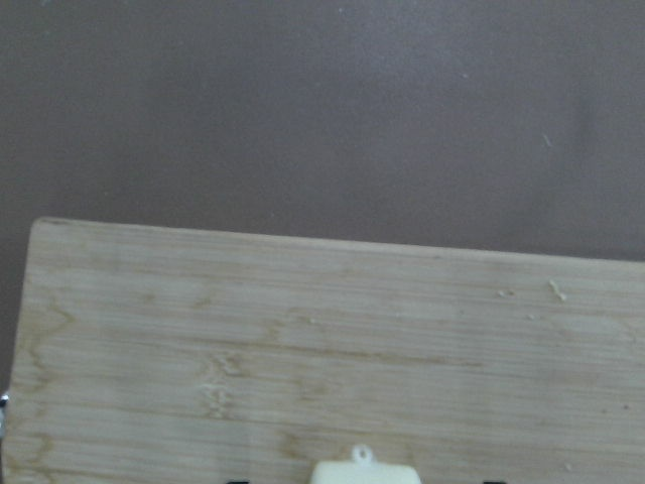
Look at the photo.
How far is the point at 391,87 from me, looking through this camera?
A) 19 centimeters
B) 38 centimeters
C) 9 centimeters
Answer: A
What's the distance from my viewpoint to the point at 486,138?
A) 56 centimeters
B) 18 centimeters
C) 32 centimeters
Answer: B
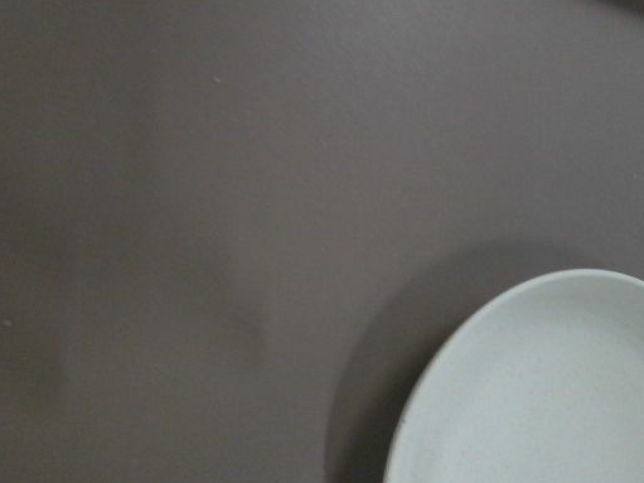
How far is the point at 51,140 from me, looking through this camera?
A) 13 centimeters
B) 9 centimeters
C) 20 centimeters
Answer: C
What's the distance from my viewpoint to the point at 93,358?
A) 4 centimeters
B) 2 centimeters
C) 9 centimeters
D) 20 centimeters
Answer: D
